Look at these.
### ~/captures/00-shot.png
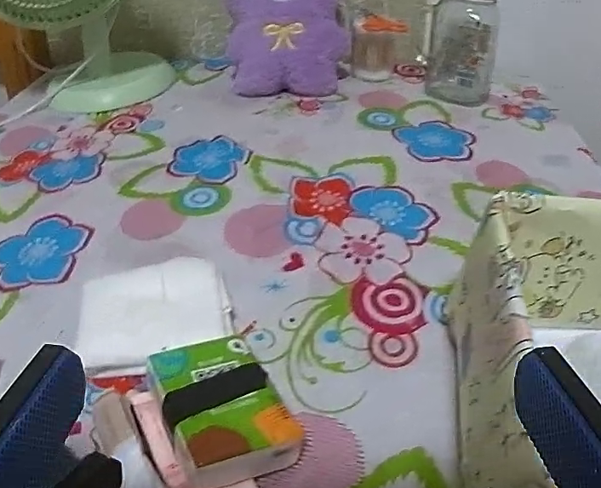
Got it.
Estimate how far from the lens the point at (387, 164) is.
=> I'd estimate 46.3 centimetres.
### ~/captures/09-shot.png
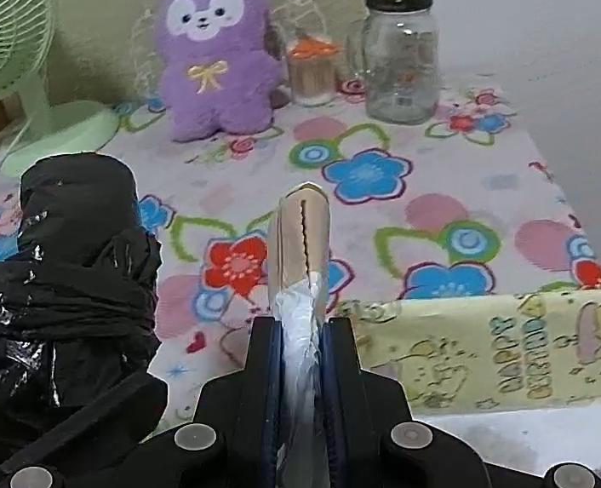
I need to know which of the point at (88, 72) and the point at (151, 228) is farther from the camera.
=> It's the point at (88, 72).
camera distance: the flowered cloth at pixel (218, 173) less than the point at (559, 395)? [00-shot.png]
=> No.
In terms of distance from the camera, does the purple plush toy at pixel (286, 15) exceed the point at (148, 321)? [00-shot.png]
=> Yes.
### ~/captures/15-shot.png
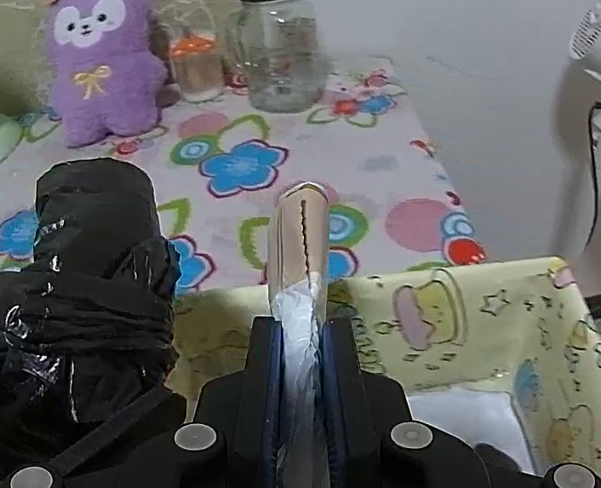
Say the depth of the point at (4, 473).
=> 10.8 centimetres, roughly.
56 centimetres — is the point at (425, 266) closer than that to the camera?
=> Yes.
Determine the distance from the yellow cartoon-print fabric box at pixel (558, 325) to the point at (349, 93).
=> Looks like 42.4 centimetres.
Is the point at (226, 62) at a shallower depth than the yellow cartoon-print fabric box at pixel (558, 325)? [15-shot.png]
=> No.
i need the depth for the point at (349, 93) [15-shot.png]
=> The camera is 57.6 centimetres from the point at (349, 93).
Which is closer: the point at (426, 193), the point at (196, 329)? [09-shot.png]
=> I'd say the point at (196, 329).
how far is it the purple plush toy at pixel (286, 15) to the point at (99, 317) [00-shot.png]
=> I get 41.1 centimetres.
